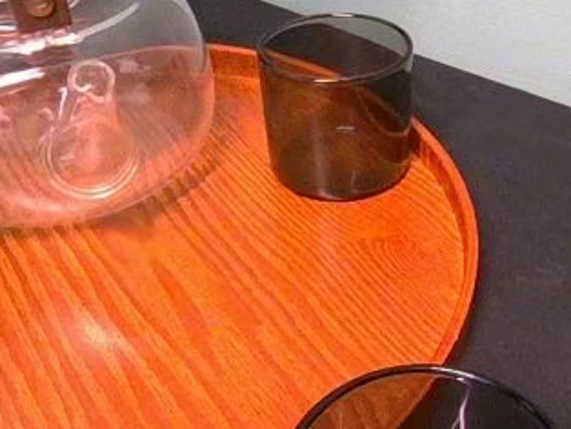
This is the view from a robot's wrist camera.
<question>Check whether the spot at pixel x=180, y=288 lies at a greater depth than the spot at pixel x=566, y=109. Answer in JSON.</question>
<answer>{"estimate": false}</answer>
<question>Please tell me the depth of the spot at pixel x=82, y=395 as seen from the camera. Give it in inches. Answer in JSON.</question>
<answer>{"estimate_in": 9.7}</answer>
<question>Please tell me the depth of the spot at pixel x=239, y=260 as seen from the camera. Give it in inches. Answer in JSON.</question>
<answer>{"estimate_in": 11.7}</answer>
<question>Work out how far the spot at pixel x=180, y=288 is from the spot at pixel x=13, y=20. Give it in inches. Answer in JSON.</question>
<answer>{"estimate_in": 4.6}</answer>
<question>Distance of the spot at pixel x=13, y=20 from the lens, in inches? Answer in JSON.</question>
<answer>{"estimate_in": 11.6}</answer>
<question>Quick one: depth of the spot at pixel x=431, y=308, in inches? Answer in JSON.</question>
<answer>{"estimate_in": 10.3}</answer>
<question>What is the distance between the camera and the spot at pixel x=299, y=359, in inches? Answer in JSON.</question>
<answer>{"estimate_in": 9.8}</answer>
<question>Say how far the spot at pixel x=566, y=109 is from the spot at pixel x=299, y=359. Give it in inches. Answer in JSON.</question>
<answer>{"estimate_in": 9.1}</answer>
